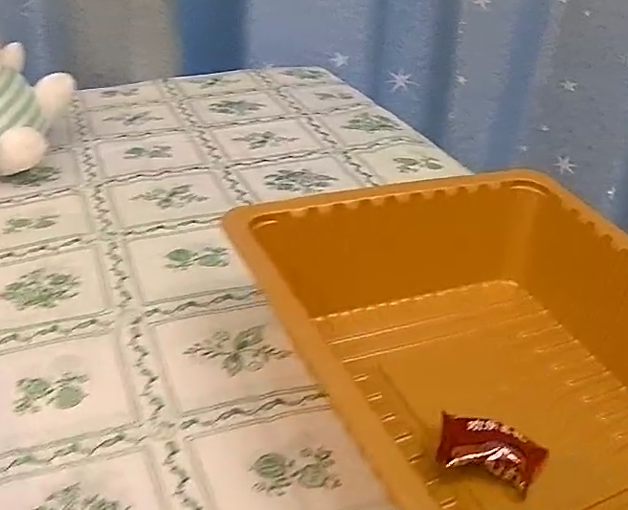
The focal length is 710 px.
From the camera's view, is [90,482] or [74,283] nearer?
[90,482]

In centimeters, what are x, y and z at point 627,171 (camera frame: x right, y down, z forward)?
(42.3, -12.6, 91.1)

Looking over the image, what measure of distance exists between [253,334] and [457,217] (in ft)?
0.455

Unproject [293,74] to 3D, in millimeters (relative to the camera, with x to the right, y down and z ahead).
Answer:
(-23, -200, 772)

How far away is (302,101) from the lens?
689 mm

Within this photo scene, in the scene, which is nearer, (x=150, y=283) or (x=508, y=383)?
(x=508, y=383)

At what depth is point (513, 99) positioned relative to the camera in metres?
0.897

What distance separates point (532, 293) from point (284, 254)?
0.527ft

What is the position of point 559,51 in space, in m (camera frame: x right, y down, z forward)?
(0.305, -0.268, 0.849)

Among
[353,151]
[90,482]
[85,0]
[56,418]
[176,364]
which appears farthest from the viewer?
[85,0]

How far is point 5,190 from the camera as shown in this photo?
514 millimetres

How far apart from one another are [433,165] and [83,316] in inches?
12.15

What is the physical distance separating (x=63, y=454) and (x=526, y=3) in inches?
29.86

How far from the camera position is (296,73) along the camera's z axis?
0.773 meters

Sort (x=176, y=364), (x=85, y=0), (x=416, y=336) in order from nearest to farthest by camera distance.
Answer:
(x=176, y=364)
(x=416, y=336)
(x=85, y=0)

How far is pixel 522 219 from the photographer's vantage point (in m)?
0.433

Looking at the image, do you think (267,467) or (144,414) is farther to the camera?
(144,414)

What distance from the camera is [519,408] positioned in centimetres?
34.7

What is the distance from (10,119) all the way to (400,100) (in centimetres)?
53.9

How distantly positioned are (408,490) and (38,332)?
23.7 cm

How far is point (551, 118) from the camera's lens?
2.937ft

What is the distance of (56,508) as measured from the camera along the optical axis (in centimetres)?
27.6

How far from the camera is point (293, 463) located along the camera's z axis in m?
0.307
